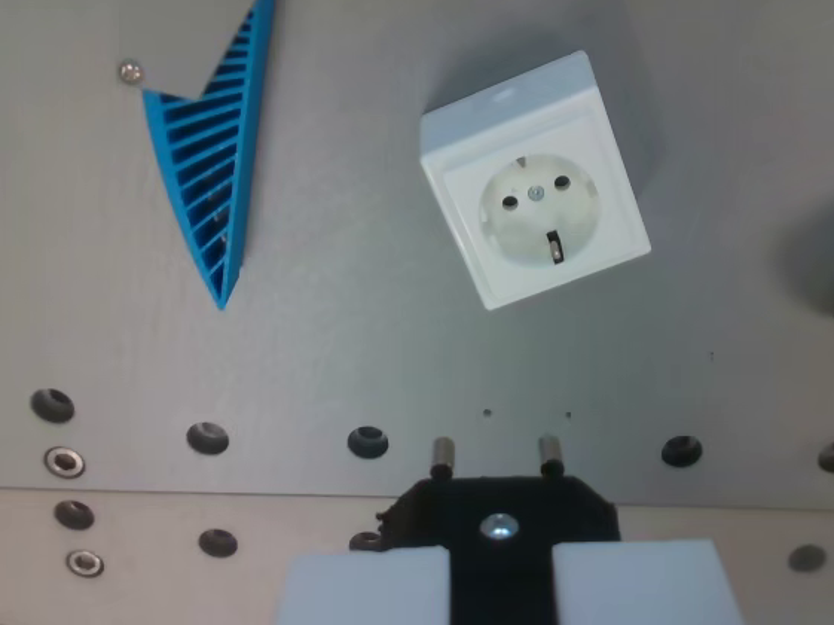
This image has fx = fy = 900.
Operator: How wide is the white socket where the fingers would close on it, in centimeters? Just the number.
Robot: 6.0
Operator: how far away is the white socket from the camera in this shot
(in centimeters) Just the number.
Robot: 29.3
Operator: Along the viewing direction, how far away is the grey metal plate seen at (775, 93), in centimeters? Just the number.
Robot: 32.9
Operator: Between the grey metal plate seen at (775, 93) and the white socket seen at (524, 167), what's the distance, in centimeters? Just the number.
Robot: 10.5
